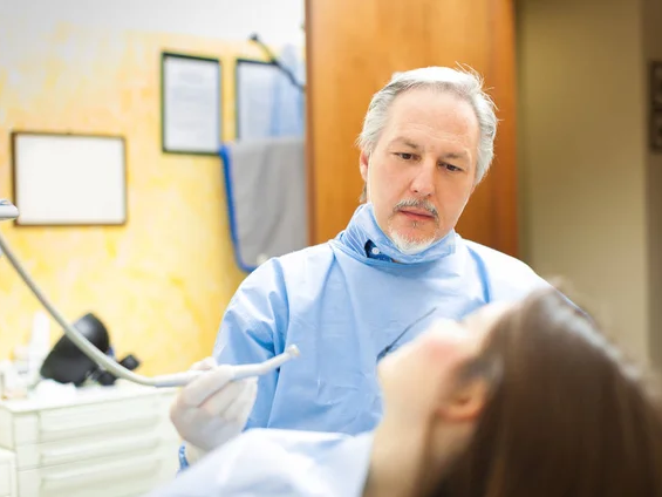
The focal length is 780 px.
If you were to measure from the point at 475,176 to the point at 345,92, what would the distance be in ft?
3.12

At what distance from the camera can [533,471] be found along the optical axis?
0.79 m

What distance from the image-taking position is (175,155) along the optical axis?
331 centimetres

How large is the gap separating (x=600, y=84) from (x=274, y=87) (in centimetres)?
140

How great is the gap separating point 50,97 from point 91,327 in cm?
92

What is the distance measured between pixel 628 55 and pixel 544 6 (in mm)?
499

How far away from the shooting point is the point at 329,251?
1.67 metres

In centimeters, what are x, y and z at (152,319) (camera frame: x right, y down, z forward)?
(-75, 30, 327)

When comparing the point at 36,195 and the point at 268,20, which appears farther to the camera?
the point at 268,20

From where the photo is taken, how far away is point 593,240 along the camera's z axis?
3.22 metres

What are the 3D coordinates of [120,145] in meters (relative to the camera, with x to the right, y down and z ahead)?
(-0.86, -0.42, 3.17)

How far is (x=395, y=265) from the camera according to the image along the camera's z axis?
5.37 feet

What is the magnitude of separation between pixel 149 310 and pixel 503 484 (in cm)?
264

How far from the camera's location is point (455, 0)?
9.20 ft

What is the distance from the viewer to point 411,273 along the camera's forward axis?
1.64 metres

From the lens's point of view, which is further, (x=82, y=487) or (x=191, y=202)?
(x=191, y=202)

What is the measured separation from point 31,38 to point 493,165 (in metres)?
1.81

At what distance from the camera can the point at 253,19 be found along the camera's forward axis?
3496 mm

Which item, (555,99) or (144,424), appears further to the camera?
(555,99)

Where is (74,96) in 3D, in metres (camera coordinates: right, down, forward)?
(-1.01, -0.60, 3.07)

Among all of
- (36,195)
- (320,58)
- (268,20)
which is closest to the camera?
(320,58)

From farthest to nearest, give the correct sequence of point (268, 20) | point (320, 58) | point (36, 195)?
point (268, 20), point (36, 195), point (320, 58)

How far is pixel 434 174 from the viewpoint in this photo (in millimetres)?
1597
